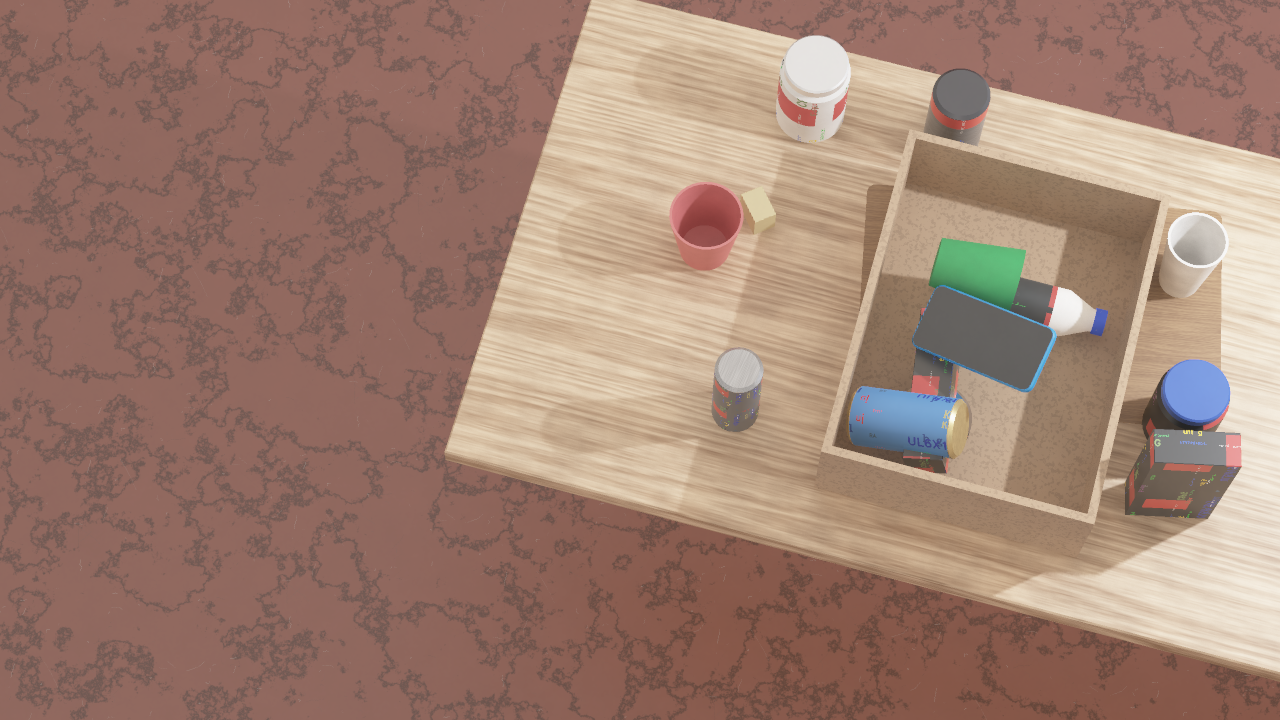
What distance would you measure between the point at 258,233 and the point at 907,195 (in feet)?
3.815

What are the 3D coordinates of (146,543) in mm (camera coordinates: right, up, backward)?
(-687, -256, -3681)

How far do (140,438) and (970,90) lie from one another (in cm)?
137.5

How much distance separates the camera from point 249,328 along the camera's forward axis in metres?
3.798

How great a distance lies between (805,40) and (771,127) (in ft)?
0.462

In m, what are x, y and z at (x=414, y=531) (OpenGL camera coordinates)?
(-0.315, -0.239, -3.688)

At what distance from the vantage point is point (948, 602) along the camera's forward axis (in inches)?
143.74

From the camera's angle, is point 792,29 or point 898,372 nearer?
point 898,372

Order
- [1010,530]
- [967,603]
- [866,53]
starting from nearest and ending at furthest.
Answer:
1. [1010,530]
2. [967,603]
3. [866,53]

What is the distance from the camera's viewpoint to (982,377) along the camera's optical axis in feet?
9.829

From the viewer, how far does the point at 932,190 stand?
121.29 inches

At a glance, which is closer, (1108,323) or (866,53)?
(1108,323)

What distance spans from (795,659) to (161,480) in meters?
0.922

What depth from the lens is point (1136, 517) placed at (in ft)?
9.643

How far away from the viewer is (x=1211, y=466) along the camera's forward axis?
2.776 meters

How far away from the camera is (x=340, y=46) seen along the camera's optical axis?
396.4cm

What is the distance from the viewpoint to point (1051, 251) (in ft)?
10.015
